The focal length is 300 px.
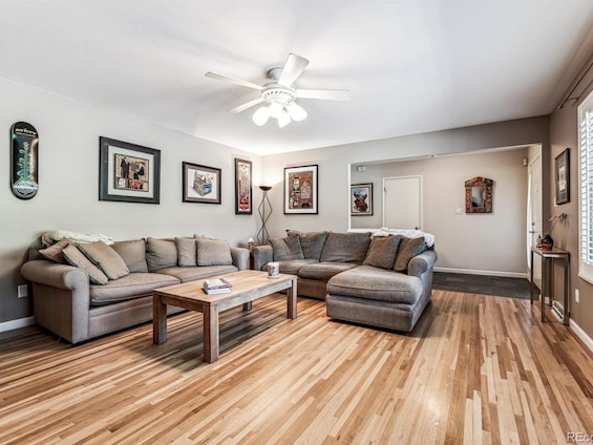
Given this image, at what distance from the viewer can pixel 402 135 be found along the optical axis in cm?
462

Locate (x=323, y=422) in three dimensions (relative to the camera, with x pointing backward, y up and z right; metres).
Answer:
(-1.58, -1.06, 0.15)

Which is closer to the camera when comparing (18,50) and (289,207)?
(18,50)

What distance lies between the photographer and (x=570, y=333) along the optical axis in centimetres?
272

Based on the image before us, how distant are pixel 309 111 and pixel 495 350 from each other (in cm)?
305

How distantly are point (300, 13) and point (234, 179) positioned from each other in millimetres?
3720

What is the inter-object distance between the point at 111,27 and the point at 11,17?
0.60m

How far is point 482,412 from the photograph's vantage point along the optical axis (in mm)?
1636

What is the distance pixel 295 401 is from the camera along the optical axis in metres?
1.76

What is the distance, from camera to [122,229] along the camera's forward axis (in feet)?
12.4

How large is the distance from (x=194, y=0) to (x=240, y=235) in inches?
162

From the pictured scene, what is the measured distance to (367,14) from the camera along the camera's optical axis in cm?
190

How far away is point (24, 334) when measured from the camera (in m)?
2.80

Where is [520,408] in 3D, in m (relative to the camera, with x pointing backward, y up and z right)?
(-1.66, -1.05, 1.26)

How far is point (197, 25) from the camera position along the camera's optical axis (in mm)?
2047

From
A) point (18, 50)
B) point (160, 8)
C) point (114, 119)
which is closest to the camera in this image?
point (160, 8)

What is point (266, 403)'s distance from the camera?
1.74 metres

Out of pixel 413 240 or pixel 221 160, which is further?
pixel 221 160

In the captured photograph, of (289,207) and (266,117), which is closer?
(266,117)

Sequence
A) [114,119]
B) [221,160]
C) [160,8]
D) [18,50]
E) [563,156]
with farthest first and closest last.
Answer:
1. [221,160]
2. [114,119]
3. [563,156]
4. [18,50]
5. [160,8]

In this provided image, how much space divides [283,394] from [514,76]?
3.26 m

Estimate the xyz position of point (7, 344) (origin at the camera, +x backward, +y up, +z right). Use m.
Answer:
(-2.56, -1.04, -2.46)

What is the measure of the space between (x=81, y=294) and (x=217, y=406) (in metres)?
1.64
